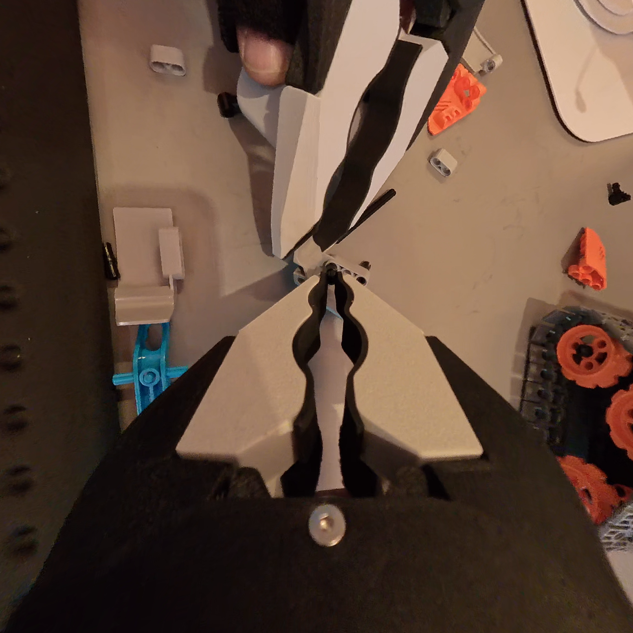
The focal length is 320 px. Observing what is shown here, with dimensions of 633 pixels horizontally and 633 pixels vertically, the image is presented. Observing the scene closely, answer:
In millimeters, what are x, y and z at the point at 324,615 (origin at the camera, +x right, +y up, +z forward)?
(1, -38, 42)

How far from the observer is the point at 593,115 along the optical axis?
0.212 m

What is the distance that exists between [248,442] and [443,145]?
0.201m

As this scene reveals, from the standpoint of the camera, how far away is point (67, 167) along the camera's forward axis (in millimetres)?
131

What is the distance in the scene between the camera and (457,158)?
0.622 feet

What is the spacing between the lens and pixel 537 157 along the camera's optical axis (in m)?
0.204

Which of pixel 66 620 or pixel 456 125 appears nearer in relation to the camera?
pixel 66 620

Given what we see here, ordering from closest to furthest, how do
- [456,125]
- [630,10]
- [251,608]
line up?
[251,608]
[456,125]
[630,10]

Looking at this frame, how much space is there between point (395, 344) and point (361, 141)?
99 millimetres

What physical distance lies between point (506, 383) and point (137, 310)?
0.206 meters

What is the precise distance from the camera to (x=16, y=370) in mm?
120

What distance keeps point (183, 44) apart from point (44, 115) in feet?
0.244

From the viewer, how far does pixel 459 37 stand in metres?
0.127

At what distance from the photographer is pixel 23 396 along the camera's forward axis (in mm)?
120

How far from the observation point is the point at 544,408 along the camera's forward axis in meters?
0.190

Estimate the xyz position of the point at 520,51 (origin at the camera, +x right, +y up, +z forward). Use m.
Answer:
(0.140, 0.181, 0.203)

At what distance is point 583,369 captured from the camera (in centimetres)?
17.7

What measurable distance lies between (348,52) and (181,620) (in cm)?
13.2

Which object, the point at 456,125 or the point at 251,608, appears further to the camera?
the point at 456,125

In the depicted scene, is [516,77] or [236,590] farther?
[516,77]

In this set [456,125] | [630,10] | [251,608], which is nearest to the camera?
[251,608]

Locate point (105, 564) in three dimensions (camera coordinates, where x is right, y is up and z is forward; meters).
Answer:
(-0.030, -0.035, 0.048)

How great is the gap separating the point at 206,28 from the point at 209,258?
0.383 ft
